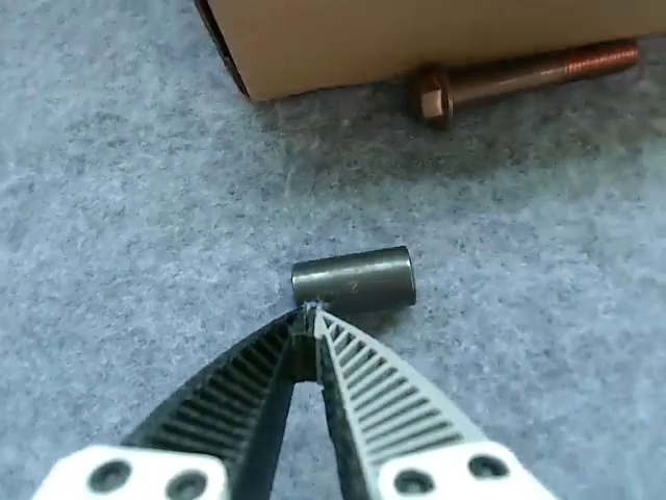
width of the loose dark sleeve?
Close to 0.6 in.
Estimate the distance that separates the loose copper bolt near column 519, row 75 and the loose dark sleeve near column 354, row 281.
Approximately 3.3 in.
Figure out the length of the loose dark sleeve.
Maybe 1.3 in.
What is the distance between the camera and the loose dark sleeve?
5.2 in.
